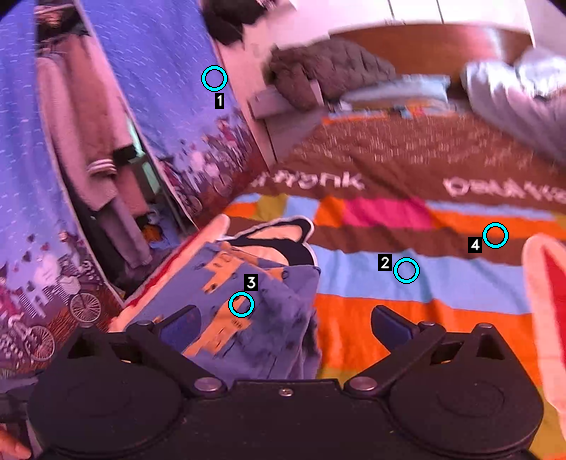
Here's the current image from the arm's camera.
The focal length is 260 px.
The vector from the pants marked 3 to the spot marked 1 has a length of 1.15 metres.
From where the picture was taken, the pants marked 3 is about 0.28 metres away.
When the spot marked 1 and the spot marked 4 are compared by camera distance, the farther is the spot marked 1.
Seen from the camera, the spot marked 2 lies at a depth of 0.30 metres.
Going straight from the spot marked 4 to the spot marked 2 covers 0.17 metres.
